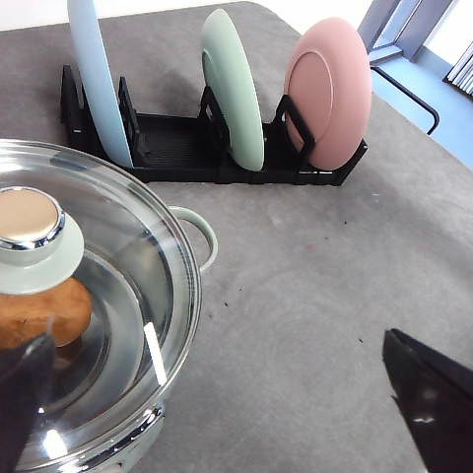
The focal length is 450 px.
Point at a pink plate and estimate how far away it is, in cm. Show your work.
Location: (327, 79)
Endpoints: (310, 29), (354, 152)
Size in the image = sqrt((354 - 310)**2 + (152 - 29)**2) = 131 px
Physical size ~ 17.2 cm
Distance from the camera = focal length * physical size / size in the image = 450 * 17.2 / 131 = 59.1 cm
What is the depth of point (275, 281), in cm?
53.7
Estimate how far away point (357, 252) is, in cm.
61.5
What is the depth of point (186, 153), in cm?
61.8
